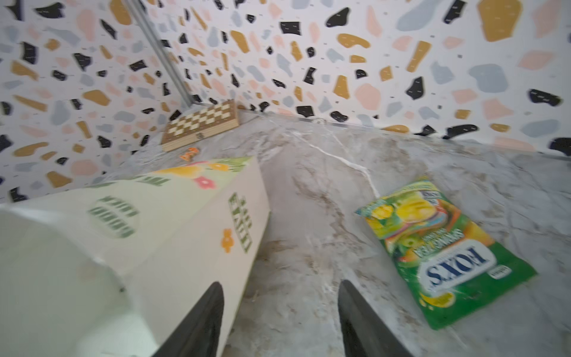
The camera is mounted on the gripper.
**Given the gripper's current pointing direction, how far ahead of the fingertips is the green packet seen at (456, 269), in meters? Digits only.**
0.108

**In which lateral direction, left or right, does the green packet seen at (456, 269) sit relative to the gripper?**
right

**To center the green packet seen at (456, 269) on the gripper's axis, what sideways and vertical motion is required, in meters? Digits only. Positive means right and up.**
0.211, -0.112

